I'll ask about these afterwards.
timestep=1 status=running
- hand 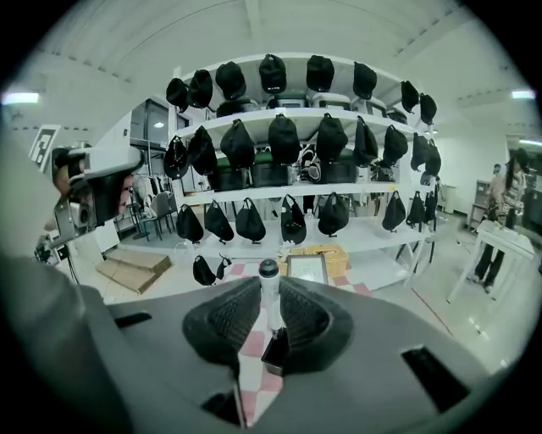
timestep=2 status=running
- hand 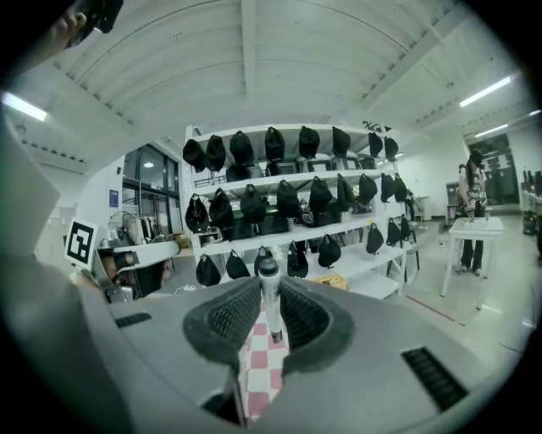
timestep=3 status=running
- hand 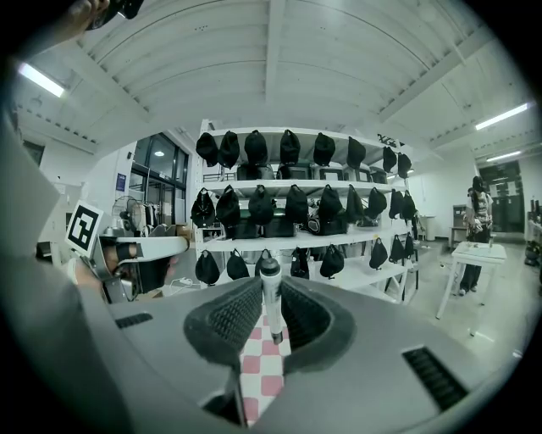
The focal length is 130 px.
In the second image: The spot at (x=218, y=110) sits 1400 mm from the camera.
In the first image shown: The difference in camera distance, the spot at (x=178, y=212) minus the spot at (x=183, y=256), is -878 mm.
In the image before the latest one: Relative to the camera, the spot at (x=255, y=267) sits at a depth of 780 mm.
